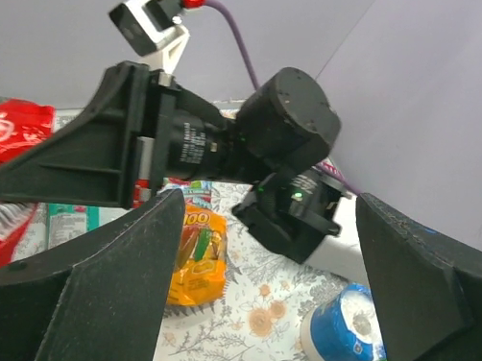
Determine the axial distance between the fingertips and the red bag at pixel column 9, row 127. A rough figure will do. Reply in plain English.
The red bag is 0.08 metres ahead.
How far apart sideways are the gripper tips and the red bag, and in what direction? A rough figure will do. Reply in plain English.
Just about 0.16 metres to the left.
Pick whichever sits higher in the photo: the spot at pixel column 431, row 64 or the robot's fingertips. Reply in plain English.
In the photo, the spot at pixel column 431, row 64 appears higher than the robot's fingertips.
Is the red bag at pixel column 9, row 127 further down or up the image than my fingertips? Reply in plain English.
In the image, the red bag at pixel column 9, row 127 appears further up.
